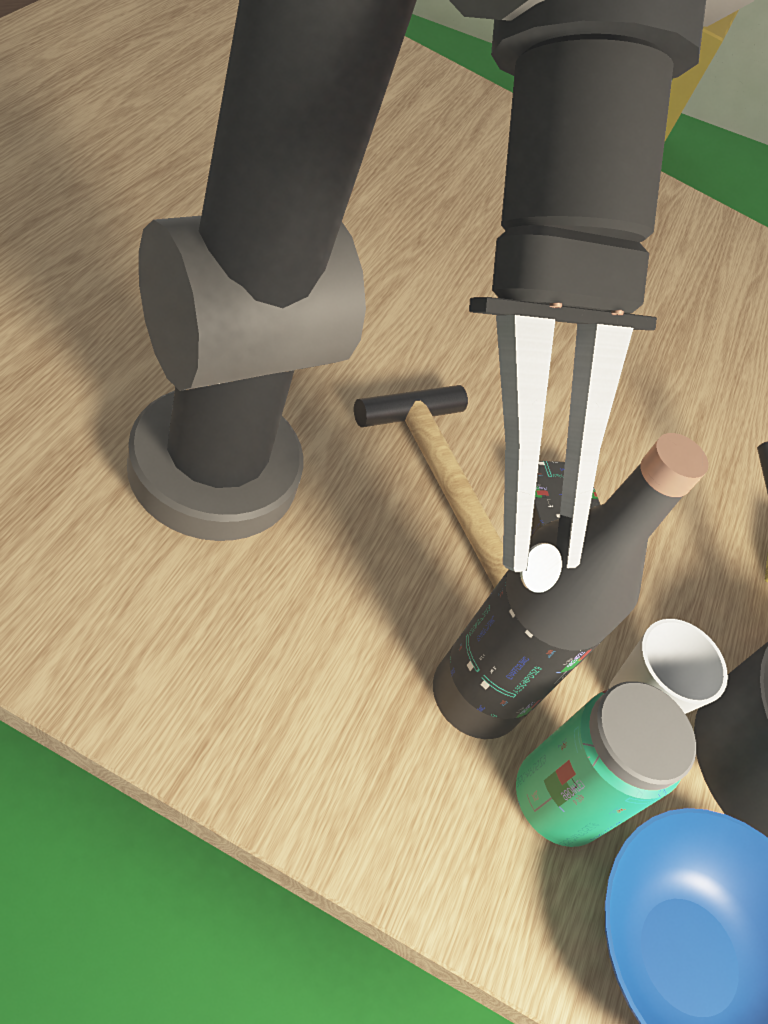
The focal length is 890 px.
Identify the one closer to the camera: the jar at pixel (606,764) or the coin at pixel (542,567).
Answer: the coin
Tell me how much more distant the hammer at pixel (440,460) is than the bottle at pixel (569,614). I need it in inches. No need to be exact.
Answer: approximately 11 inches
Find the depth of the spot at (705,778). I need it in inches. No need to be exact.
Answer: approximately 28 inches
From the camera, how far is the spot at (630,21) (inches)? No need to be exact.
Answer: approximately 13 inches
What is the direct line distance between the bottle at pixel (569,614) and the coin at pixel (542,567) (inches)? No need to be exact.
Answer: approximately 6 inches
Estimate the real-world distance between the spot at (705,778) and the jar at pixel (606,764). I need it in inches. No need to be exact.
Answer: approximately 8 inches
